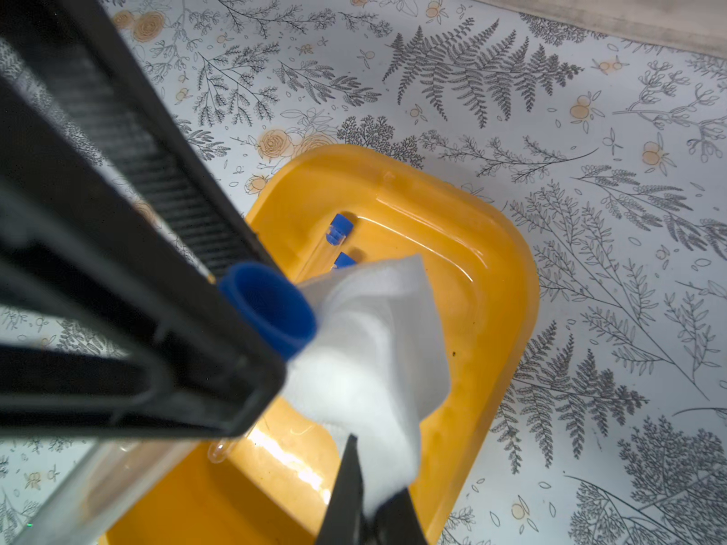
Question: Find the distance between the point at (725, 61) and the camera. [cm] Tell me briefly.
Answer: The point at (725, 61) lies at roughly 22.4 centimetres from the camera.

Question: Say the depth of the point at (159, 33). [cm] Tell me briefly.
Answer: Looking through the camera, the point at (159, 33) is about 33.0 centimetres away.

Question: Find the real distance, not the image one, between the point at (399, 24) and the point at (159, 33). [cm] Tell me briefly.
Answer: The 3D distance between the point at (399, 24) and the point at (159, 33) comes to 25.8 centimetres.

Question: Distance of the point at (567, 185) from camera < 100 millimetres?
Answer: No

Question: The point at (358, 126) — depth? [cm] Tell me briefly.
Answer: The depth of the point at (358, 126) is 26.3 centimetres.

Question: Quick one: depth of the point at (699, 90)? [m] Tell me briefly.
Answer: From the viewpoint of this photo, the point at (699, 90) is 0.223 metres away.

